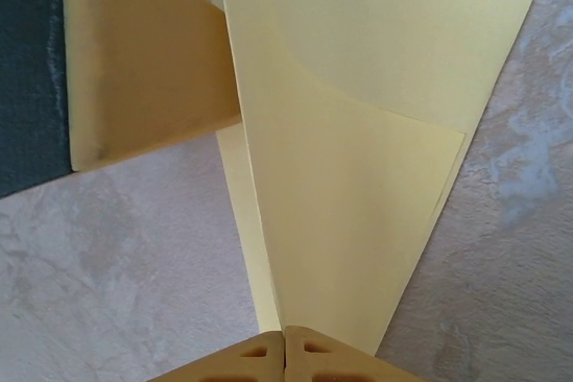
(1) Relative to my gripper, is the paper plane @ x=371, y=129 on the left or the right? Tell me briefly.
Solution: Relative to the end effector, the paper plane @ x=371, y=129 falls on the right.
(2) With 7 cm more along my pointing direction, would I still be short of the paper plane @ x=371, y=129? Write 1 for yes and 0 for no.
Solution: 0
